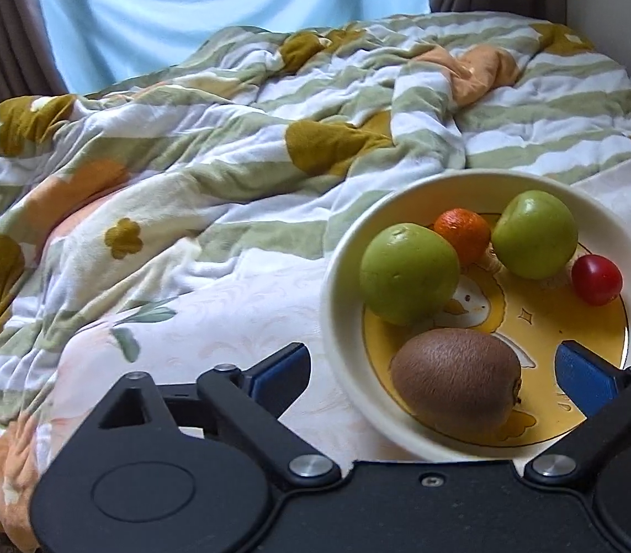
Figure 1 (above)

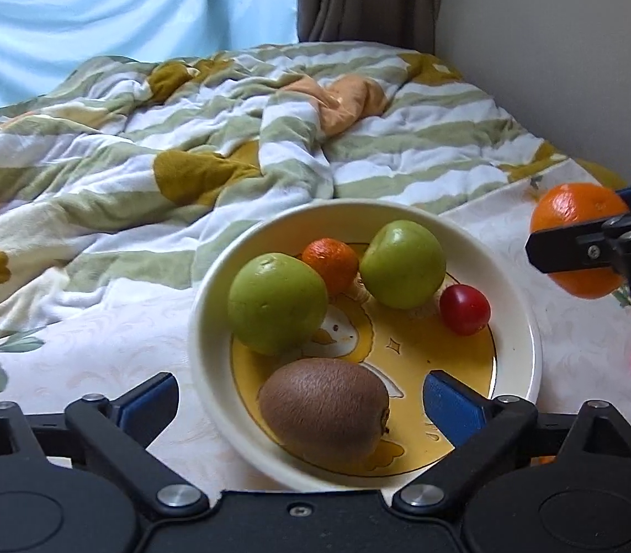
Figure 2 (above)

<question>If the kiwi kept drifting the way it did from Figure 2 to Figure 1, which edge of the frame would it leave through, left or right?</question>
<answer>Right</answer>
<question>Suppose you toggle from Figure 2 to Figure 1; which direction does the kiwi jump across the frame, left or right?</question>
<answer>Right</answer>
